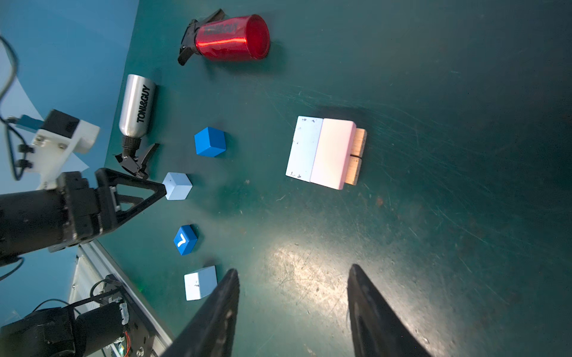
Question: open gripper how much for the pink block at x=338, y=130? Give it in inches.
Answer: That'd be about 1.2 inches.

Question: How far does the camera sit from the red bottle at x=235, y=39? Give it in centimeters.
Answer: 25.0 centimeters or so.

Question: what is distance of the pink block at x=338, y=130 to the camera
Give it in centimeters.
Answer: I'd estimate 18.8 centimeters.

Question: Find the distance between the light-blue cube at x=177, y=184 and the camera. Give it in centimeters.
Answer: Approximately 31.3 centimeters.

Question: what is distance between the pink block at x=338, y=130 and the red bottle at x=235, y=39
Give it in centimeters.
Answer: Estimated: 17.3 centimeters.

